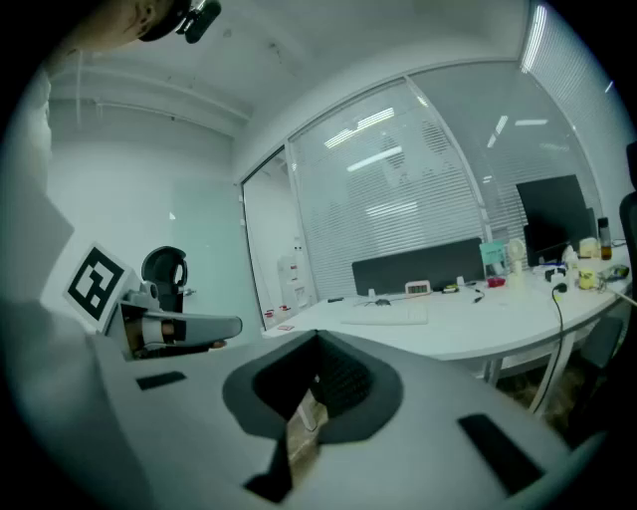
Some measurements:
Please tell me the depth of the keyboard @ (x=386, y=319) as seen from the camera. I need it in meters.
0.54

the depth at the spot at pixel (x=451, y=206)? I need it in meters.
0.71

how far is it the keyboard @ (x=386, y=319) to the spot at pixel (x=299, y=278)
I need it in meters.
1.97

